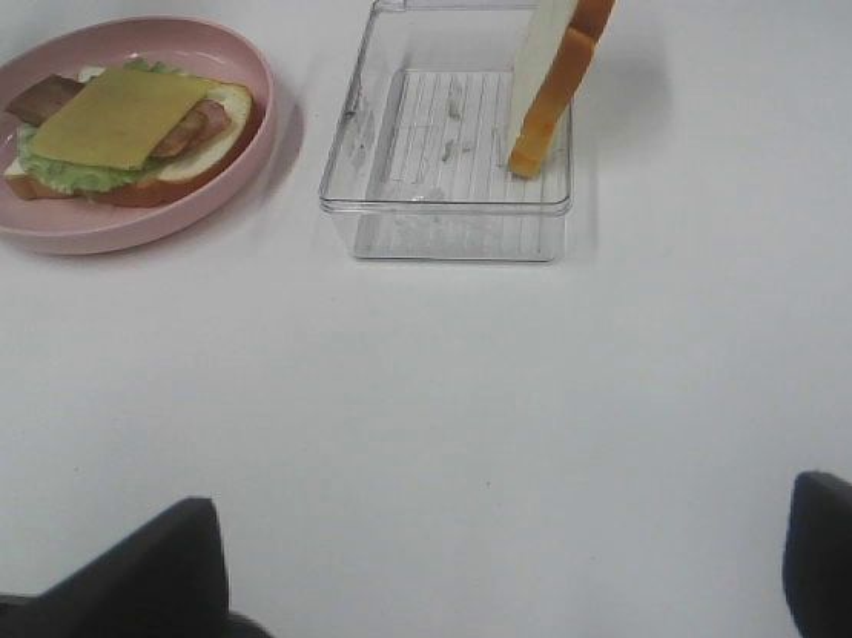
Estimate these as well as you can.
Prompt: In the tool frame, what's the up-or-down component of the offset to the bread slice at (554, 60) from the tool axis? Report lengths in mm. Return JSON. Use signs: + is down.
Response: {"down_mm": -66}

Prompt: Is the plate at (49, 226) right of the gripper or left of it? Return JSON.
Response: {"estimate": "left"}

Prompt: what depth is the bread slice at (554, 60) at
Report lengths in mm. Return JSON.
Response: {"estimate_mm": 390}

Prompt: Would the gripper have to move left or right to meet the bread slice at (554, 60)? Return JSON.
Response: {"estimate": "right"}

